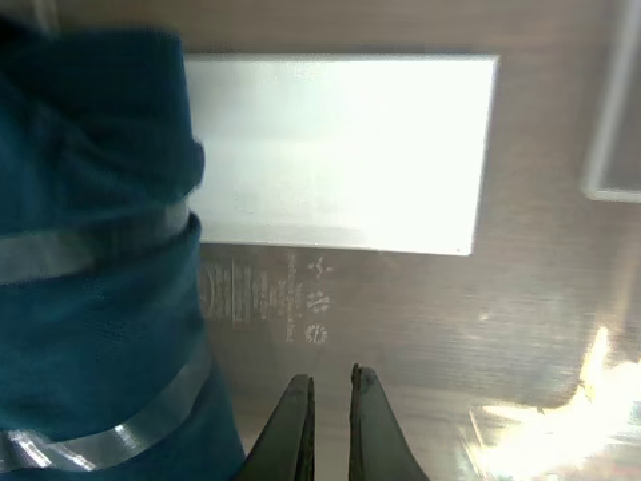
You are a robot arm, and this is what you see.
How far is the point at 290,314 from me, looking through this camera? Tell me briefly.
Looks like 18.9 centimetres.
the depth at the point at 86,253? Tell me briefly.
It's 12.0 centimetres away.
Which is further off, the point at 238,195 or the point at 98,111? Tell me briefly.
I'd go with the point at 238,195.
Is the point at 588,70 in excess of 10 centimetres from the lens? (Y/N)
Y
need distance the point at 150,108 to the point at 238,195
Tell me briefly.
It comes to 5.7 centimetres.
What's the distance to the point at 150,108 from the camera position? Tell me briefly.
It's roughly 12.4 centimetres from the lens.
